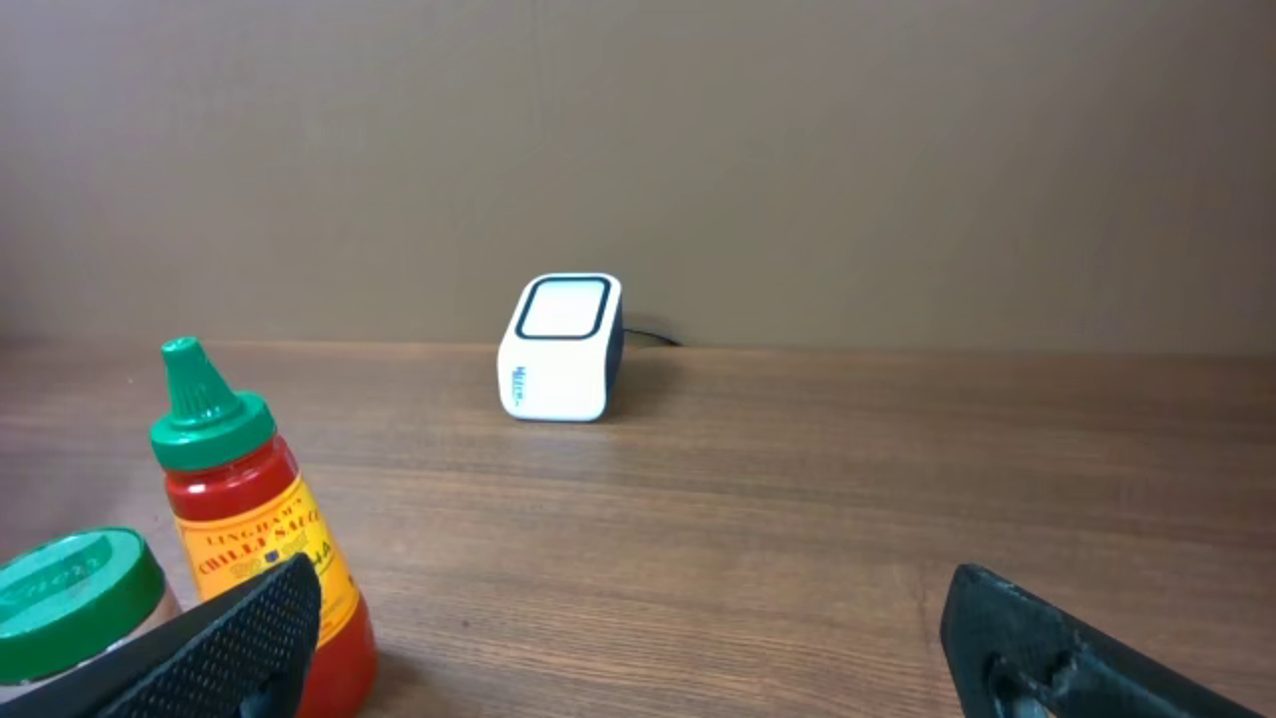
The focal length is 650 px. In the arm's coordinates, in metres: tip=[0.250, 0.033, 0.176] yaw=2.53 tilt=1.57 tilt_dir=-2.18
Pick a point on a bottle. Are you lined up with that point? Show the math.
Bottle: at (250, 519)
Where the gripper would land, going straight down: below the picture
Error right in the picture ≈ -0.150 m
Error up in the picture ≈ 0.122 m
Picture right, in the arm's axes = (cos(yaw), sin(yaw)) = (cos(2.53), sin(2.53)) = (-0.819, 0.574)
Picture up, in the arm's axes = (-sin(yaw), cos(yaw)) = (-0.574, -0.819)
Move = error right * picture right + error up * picture up = -0.150 * (-0.819, 0.574) + 0.122 * (-0.574, -0.819) = (0.053, -0.186) m
Target = tip + move = (0.250, 0.033) + (0.053, -0.186) = (0.303, -0.153) m
Length of the move = sqrt(0.053^2 + (-0.186)^2) = 0.193 m
Lined up (within 0.02 m)? 0.193 >= 0.02, so no
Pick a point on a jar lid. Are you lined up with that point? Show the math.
Jar lid: at (82, 587)
Where the gripper would land, going straight down: below the picture
Error right in the picture ≈ -0.234 m
Error up in the picture ≈ 0.126 m
Picture right, in the arm's axes = (cos(yaw), sin(yaw)) = (cos(2.53), sin(2.53)) = (-0.819, 0.574)
Picture up, in the arm's axes = (-sin(yaw), cos(yaw)) = (-0.574, -0.819)
Move = error right * picture right + error up * picture up = -0.234 * (-0.819, 0.574) + 0.126 * (-0.574, -0.819) = (0.119, -0.238) m
Target = tip + move = (0.250, 0.033) + (0.119, -0.238) = (0.369, -0.205) m
Length of the move = sqrt(0.119^2 + (-0.238)^2) = 0.266 m
Lined up (within 0.02 m)? 0.266 >= 0.02, so no
